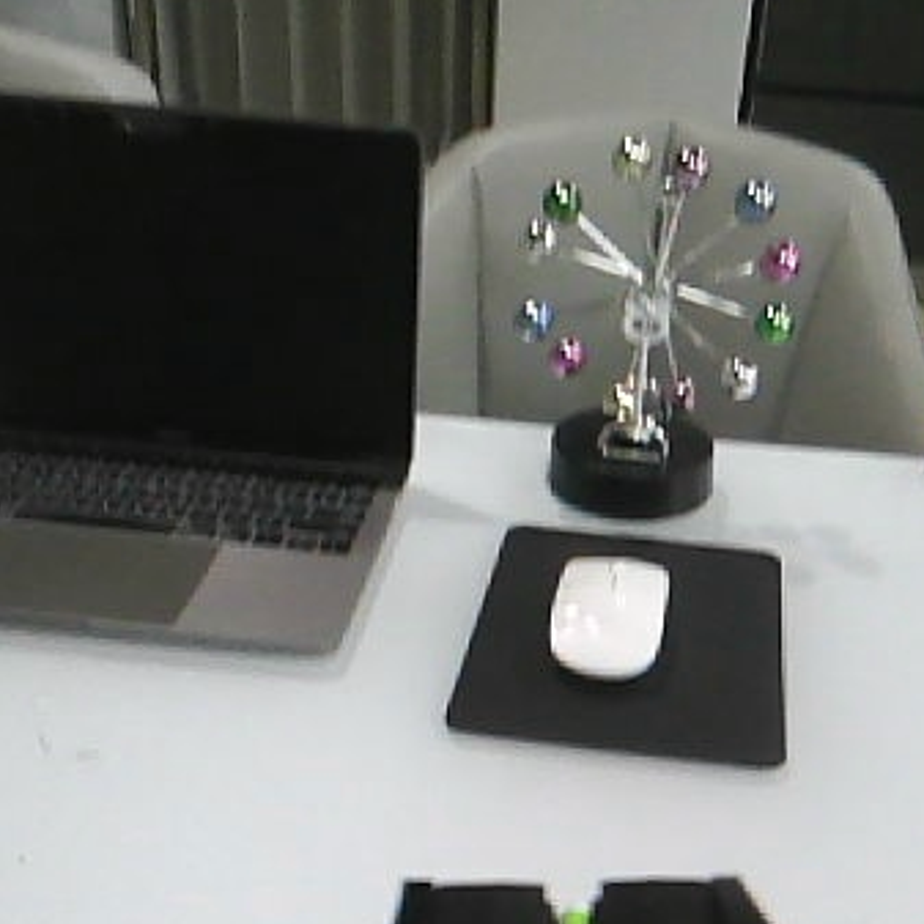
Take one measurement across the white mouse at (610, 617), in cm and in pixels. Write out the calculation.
Actual span: about 5.8 cm
Edge pixels: (551, 609), (663, 625)
Apparent span = sqrt((663 - 551)^2 + (625 - 609)^2) = 113 px
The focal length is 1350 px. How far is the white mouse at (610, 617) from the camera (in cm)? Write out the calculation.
Depth = focal length * actual span / apparent span = 1350 * 5.8 / 113 = 69.3 cm
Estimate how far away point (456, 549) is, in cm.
78.5
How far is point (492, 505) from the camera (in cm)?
83.3
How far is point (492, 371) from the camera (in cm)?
108.7
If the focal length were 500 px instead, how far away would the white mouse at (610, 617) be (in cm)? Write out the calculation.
Depth = focal length * actual span / apparent span = 500 * 5.8 / 113 = 25.7 cm
